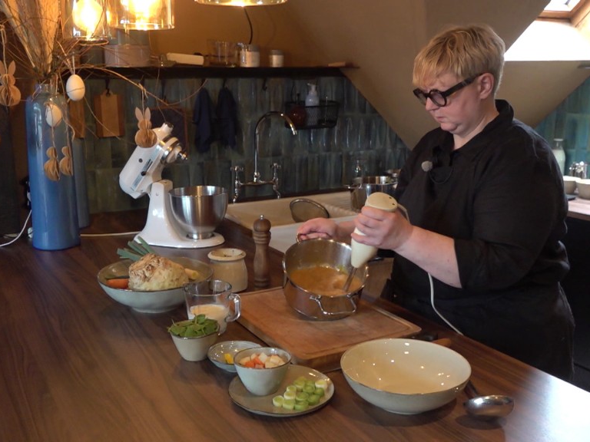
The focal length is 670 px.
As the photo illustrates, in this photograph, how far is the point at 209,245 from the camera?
2.32 meters

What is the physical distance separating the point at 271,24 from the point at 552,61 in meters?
1.36

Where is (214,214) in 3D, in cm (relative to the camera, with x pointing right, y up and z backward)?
(-28, 2, -232)

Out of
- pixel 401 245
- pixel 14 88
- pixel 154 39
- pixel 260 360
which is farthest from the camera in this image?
pixel 154 39

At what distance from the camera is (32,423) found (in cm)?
118

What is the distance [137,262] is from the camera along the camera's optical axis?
5.51ft

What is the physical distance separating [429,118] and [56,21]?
1810mm

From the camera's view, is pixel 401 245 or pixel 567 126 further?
pixel 567 126

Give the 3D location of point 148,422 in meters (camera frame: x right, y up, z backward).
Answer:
(-0.26, -0.35, -1.17)

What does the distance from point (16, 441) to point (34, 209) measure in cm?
128

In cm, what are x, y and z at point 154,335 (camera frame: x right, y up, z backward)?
(-33, -27, -155)

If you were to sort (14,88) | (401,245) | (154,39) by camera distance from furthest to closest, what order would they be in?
(154,39) > (14,88) > (401,245)

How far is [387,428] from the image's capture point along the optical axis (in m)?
1.16

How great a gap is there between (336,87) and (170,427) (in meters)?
2.46

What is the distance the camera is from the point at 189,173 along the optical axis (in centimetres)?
306

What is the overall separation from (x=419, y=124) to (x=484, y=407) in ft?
7.67

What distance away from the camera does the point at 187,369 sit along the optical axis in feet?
4.51

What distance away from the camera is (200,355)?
4.60 ft

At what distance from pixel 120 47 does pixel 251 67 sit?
0.60 metres

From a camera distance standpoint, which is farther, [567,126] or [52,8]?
[567,126]

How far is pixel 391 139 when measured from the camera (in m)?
3.58

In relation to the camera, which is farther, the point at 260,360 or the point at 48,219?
the point at 48,219

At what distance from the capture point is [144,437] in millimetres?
1123
